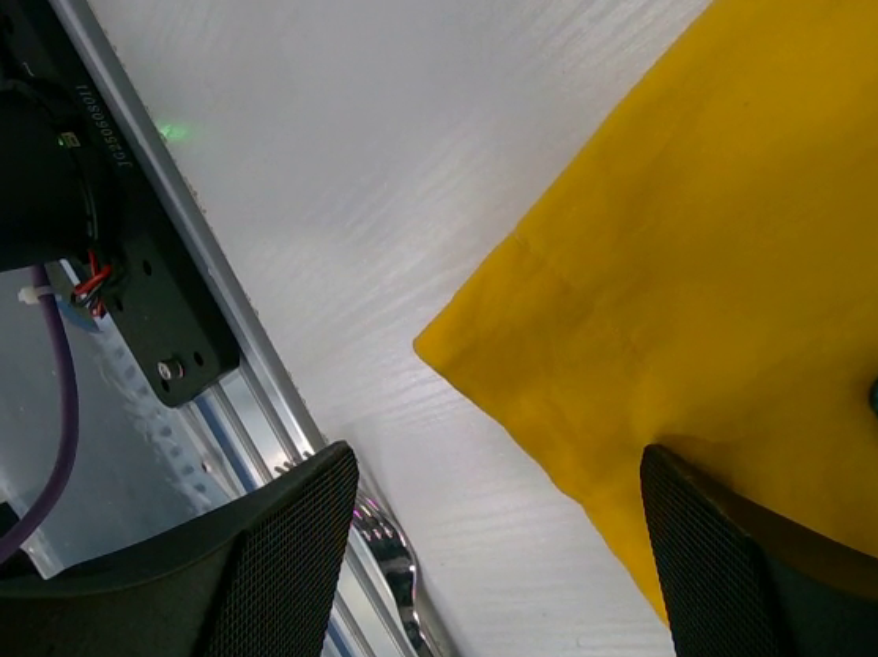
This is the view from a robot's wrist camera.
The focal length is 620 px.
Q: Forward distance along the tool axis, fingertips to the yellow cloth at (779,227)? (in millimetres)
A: around 6 millimeters
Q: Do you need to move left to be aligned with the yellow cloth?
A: no
